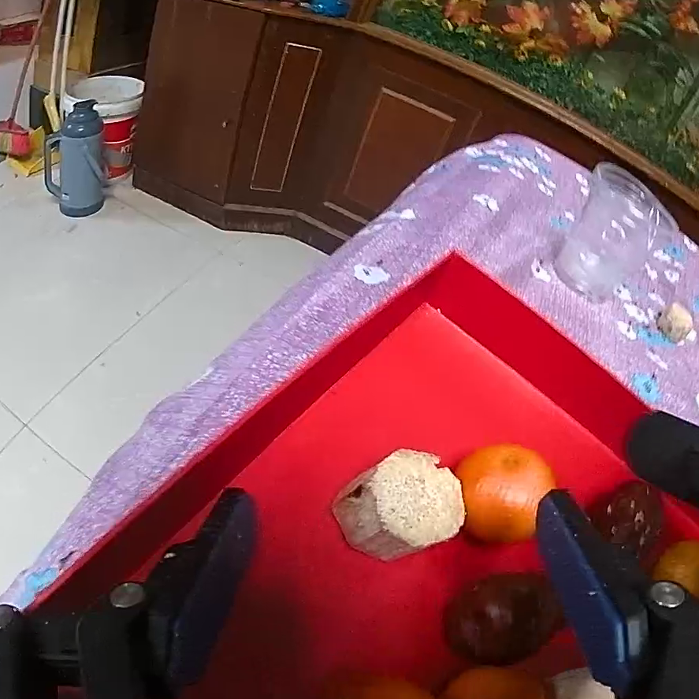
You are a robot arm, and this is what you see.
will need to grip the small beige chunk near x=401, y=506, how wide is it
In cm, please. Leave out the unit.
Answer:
3.8
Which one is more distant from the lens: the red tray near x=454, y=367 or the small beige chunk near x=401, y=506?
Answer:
red tray
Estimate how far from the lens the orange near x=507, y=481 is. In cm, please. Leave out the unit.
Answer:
15.1
